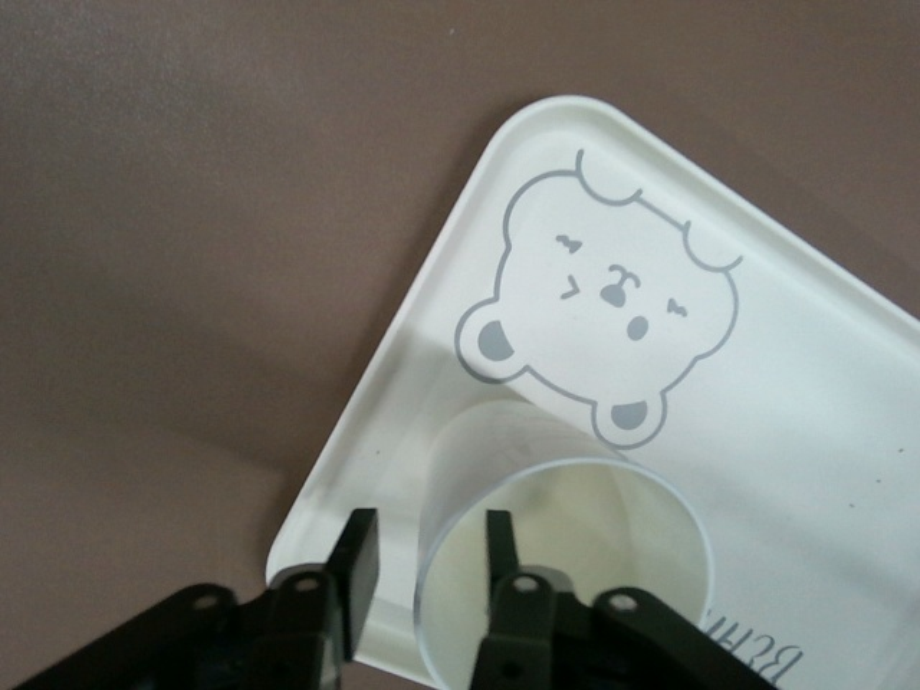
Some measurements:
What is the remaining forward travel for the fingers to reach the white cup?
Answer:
0.03 meters
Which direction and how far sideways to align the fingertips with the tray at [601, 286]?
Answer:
Right by 0.06 meters
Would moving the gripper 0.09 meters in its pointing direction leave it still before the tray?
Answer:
No
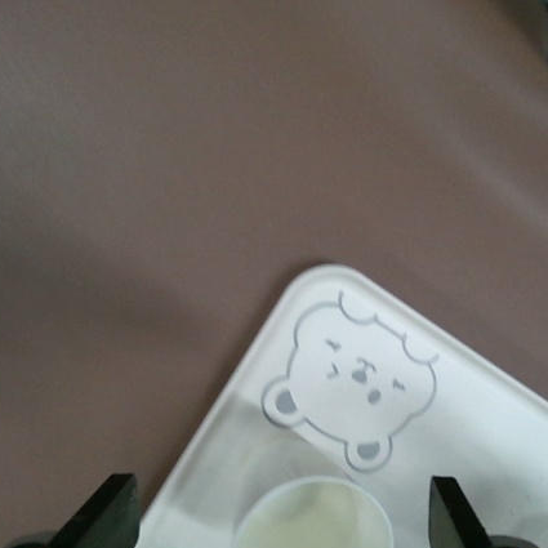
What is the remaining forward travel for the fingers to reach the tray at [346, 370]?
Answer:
0.15 meters
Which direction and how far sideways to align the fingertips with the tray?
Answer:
Right by 0.03 meters
